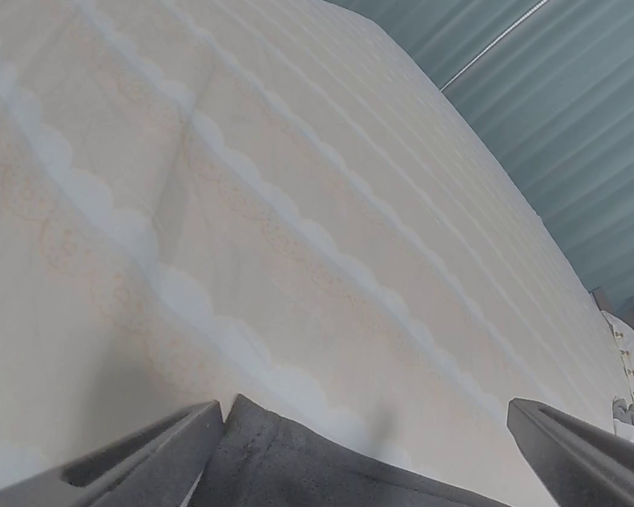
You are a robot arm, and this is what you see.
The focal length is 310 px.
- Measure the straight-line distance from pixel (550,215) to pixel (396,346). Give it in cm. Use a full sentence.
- The vector from pixel (550,215) to pixel (396,346) has a length of 146.6 centimeters.
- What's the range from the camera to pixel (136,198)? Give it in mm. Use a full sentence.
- From the viewpoint of this photo, pixel (136,198) is 120 millimeters away.
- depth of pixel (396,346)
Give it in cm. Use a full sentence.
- Seen from the camera, pixel (396,346) lies at a depth of 16.4 centimeters.
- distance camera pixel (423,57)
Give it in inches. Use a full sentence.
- The camera is separated from pixel (423,57) by 44.0 inches.
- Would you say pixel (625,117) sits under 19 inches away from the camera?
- No.
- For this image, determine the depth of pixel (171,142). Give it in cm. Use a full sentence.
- Measured from the camera, pixel (171,142) is 14.5 centimeters away.
